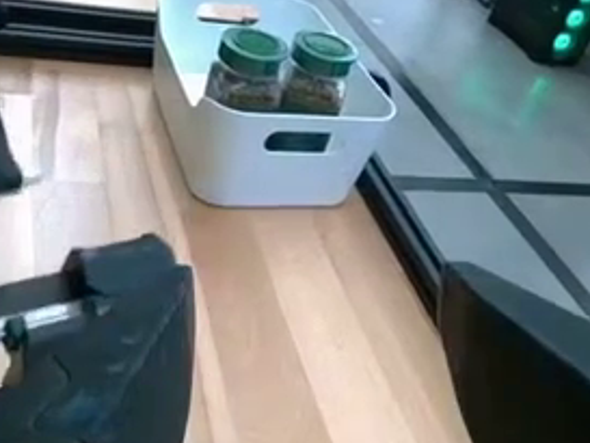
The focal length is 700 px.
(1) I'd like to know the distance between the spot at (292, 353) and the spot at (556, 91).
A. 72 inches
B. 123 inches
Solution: B. 123 inches
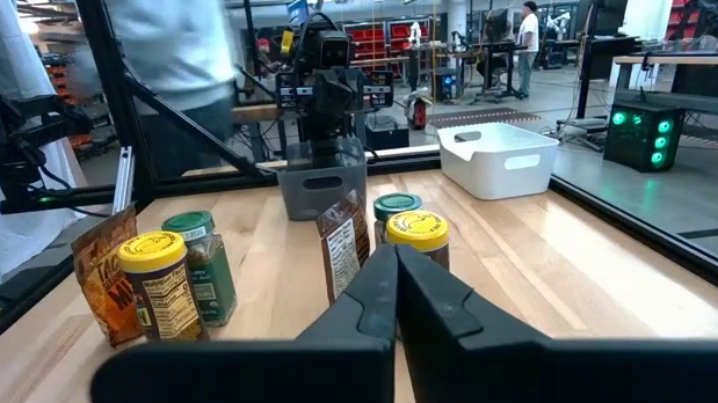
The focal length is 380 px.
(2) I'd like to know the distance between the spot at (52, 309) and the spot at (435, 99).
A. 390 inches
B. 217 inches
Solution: B. 217 inches
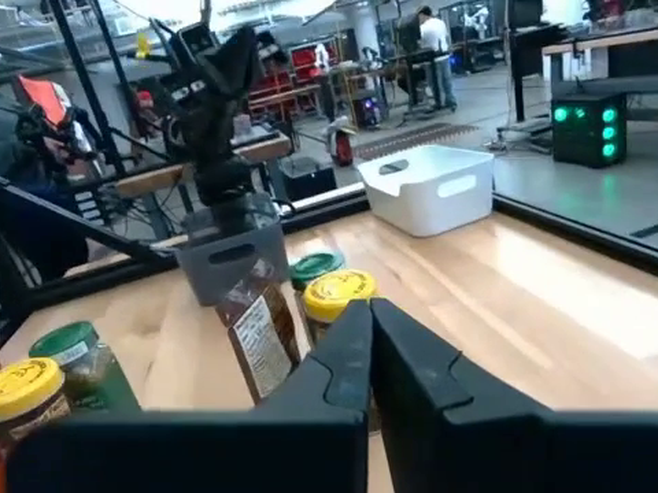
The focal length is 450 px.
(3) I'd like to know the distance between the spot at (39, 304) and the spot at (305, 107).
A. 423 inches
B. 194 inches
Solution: B. 194 inches
